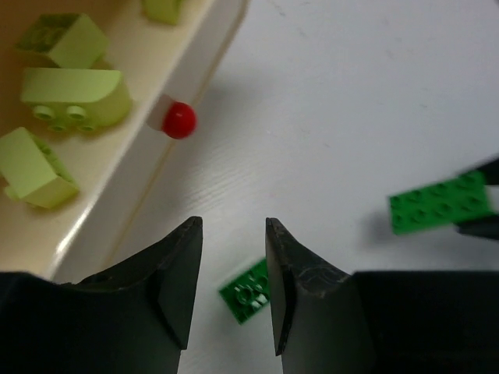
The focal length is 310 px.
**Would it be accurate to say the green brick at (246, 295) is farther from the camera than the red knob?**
Yes

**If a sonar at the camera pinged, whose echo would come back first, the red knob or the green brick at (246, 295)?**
The red knob

